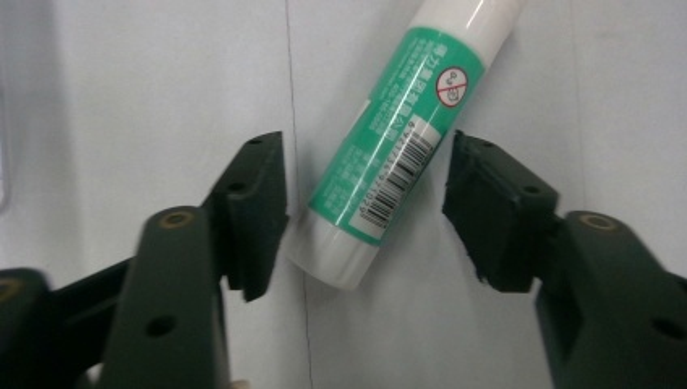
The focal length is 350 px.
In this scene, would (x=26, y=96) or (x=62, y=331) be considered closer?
(x=62, y=331)

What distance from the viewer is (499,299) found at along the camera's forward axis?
4.44 inches

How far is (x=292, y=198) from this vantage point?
11.6cm

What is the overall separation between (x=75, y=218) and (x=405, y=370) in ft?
0.40

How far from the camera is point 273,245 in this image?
8.6 cm

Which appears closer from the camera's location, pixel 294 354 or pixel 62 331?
pixel 62 331

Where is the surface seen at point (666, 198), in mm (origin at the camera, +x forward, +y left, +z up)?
(111, -102, -1)

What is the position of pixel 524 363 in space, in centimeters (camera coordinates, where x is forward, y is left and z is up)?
(11.2, -5.8, -5.4)

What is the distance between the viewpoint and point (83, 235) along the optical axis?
0.12m

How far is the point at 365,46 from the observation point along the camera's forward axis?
0.376ft

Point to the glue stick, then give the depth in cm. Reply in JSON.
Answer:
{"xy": [397, 141], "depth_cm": 8.9}

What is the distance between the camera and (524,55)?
0.11 m

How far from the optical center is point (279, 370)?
11.7cm

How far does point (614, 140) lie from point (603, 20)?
0.04 m

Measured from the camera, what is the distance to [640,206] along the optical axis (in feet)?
0.36
